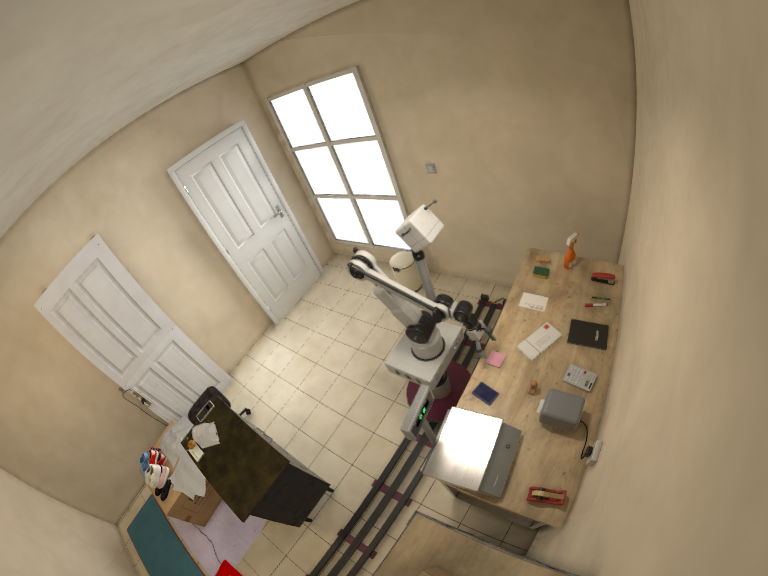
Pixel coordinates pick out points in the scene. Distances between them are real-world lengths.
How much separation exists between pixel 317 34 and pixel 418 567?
2960mm

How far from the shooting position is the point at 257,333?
11.250 feet

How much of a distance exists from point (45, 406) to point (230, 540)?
1973 millimetres

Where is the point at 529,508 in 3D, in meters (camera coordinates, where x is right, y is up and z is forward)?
(0.560, -0.848, 0.959)

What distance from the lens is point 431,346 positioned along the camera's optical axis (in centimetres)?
162.1

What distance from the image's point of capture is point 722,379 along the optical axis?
234mm

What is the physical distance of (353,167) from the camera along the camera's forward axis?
9.381 feet

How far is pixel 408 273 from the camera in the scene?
3.04 metres

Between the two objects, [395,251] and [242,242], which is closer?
[242,242]

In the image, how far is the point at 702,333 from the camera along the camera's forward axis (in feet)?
1.10

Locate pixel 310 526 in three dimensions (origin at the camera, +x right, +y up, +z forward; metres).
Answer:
(-0.528, -1.714, 1.851)

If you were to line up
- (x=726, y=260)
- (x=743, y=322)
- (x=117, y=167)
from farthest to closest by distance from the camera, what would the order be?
(x=117, y=167) > (x=726, y=260) > (x=743, y=322)

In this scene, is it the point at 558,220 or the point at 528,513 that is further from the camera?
the point at 558,220

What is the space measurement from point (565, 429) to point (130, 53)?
2092mm

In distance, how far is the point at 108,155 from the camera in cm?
178.0

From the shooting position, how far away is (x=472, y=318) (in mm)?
1378

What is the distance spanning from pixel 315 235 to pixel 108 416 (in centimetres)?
308.1

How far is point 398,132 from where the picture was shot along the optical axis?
91.49 inches

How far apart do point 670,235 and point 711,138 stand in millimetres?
377

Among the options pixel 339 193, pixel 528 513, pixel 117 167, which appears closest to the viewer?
pixel 528 513

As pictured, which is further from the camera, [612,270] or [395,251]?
[395,251]

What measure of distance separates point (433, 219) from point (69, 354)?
299.4cm

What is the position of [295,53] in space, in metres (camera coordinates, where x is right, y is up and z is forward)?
(-0.744, 1.973, 2.162)
